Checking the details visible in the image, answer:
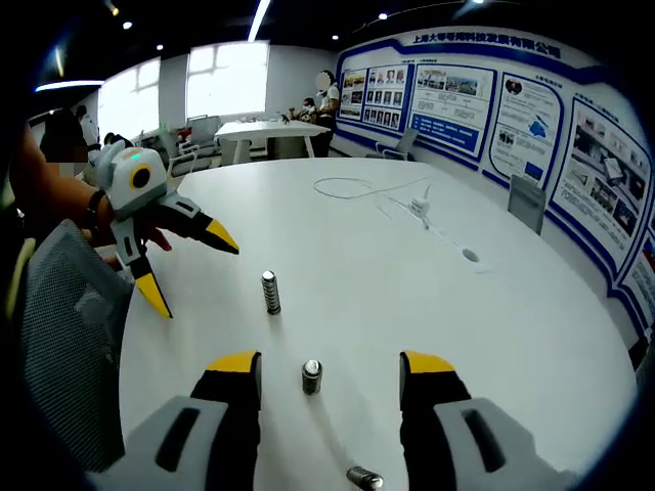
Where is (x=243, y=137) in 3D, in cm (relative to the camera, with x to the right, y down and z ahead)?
(-85.3, -111.2, 174.4)

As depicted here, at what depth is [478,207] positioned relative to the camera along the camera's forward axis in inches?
25.00

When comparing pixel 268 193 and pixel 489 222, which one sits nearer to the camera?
pixel 268 193

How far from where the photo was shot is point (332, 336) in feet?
0.74

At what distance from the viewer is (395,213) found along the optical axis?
0.48m

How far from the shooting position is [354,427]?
0.14 m

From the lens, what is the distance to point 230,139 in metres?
1.70

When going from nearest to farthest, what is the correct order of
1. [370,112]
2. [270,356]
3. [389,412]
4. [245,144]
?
[389,412] → [270,356] → [245,144] → [370,112]

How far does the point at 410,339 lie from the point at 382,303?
0.201ft

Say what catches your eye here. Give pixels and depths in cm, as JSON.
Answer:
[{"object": "pin", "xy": [269, 277], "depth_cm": 20.5}]

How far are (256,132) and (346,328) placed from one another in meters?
2.12

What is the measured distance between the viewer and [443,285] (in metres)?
0.30

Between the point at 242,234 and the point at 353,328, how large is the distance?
9.82 inches

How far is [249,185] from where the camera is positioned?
53.9cm

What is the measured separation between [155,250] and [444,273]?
0.51m

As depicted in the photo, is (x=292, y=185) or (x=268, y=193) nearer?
(x=268, y=193)

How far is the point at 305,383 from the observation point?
15.3 cm

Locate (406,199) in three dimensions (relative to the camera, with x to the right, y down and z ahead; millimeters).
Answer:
(210, -147, 562)
